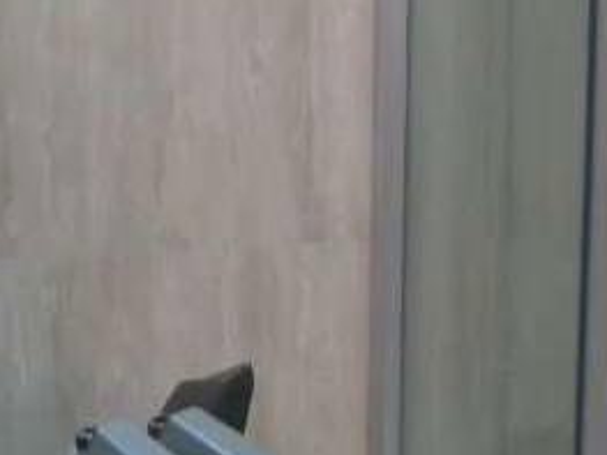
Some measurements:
| 3D distance between pixel (492,183) and pixel (525,192) | 5.6 cm. |
| pixel (81,317) depth (from camera) | 88.6 cm. |
| camera range to pixel (525,192) | 98.3 cm. |
| viewer distance to pixel (137,345) | 90.3 cm. |
| Euclidean distance pixel (137,345) to pixel (81,317) | 6.5 cm. |
